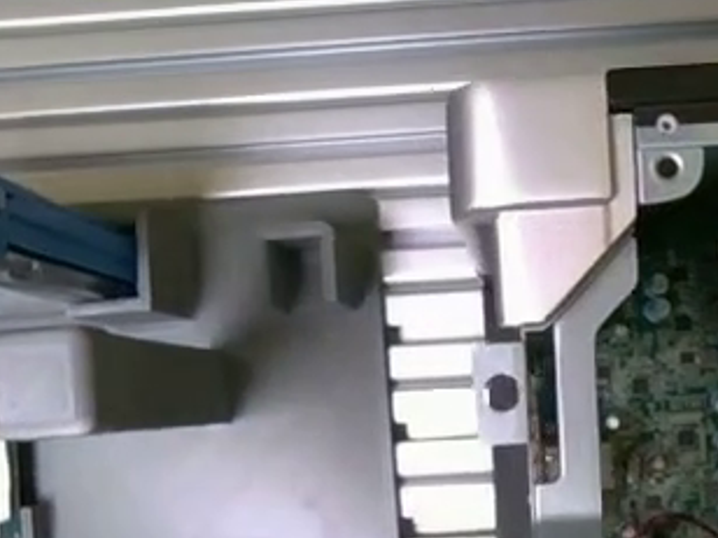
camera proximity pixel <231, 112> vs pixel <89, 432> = pixel <89, 432>
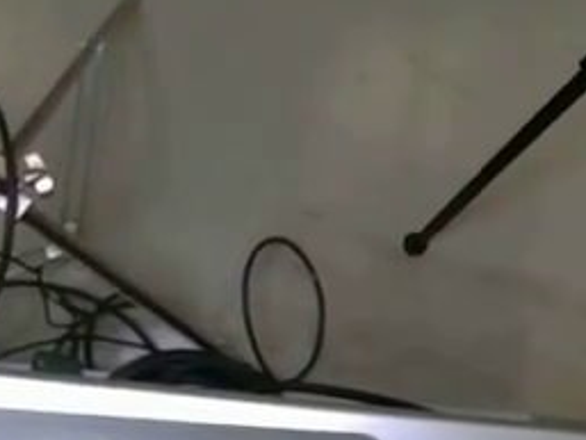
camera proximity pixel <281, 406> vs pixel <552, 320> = pixel <281, 406>
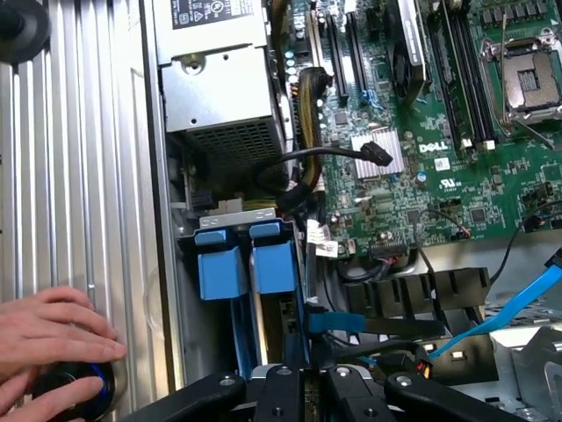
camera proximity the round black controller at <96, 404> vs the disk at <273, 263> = disk
